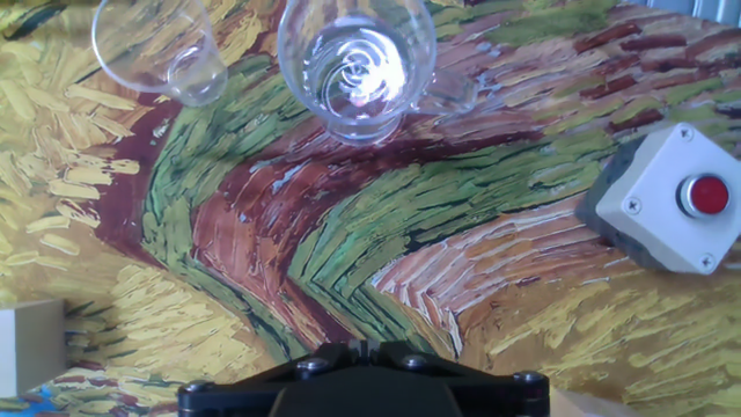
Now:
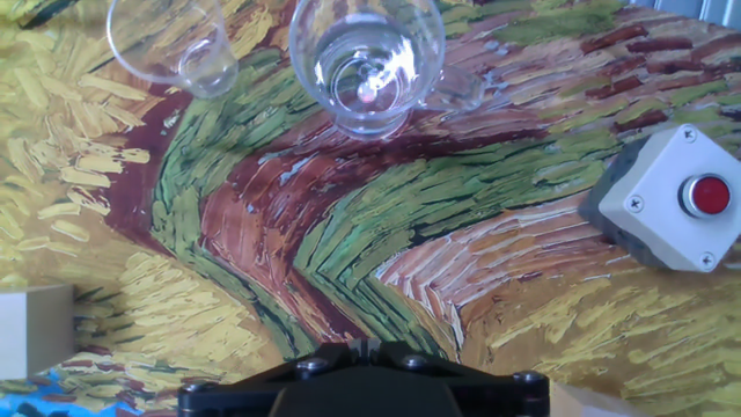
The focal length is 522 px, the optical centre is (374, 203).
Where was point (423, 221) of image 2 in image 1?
[418, 227]
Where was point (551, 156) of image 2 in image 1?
[546, 158]
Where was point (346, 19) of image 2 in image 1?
[335, 22]
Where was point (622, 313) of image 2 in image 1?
[622, 316]
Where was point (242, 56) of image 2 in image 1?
[231, 63]
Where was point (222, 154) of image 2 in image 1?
[213, 163]
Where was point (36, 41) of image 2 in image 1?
[22, 52]
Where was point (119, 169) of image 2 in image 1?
[109, 181]
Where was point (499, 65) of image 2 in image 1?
[492, 67]
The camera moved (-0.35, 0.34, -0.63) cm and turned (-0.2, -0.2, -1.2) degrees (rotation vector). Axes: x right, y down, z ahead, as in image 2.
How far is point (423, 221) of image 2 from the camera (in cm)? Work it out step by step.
Same point in image 1: (418, 227)
Lens distortion: small
Without the rotation = (418, 227) rotated by (0.2, 0.2, 1.2) degrees = (419, 226)
Parallax in y = 226 - 221 = 5 px, too small to triangulate
Depth by eye ≈ 42.6 cm
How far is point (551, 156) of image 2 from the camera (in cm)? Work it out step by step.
Same point in image 1: (546, 158)
Lens distortion: small
Without the rotation = (546, 158) rotated by (0.2, 0.2, 1.2) degrees = (549, 160)
Parallax in y = 160 - 156 = 4 px, too small to triangulate
Depth by eye ≈ 43.0 cm
